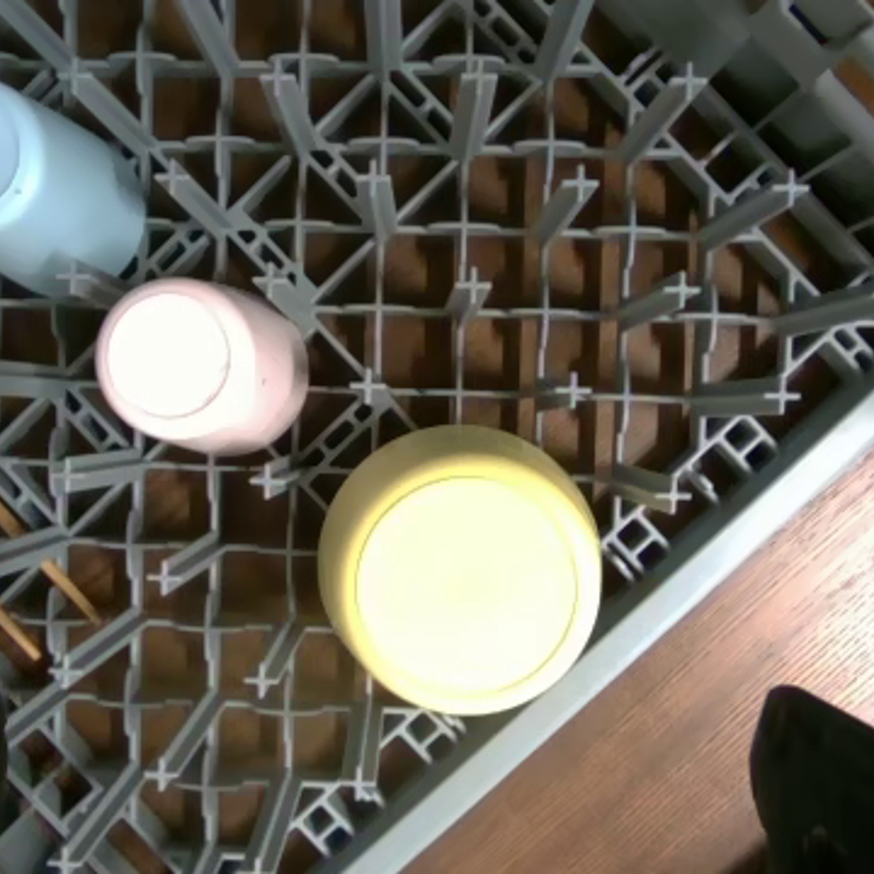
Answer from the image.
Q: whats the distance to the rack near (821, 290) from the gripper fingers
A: 36.3 centimeters.
